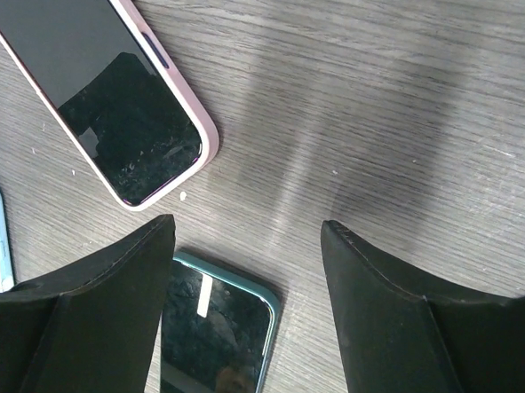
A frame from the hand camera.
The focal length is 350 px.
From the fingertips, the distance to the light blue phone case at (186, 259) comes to 2 in.
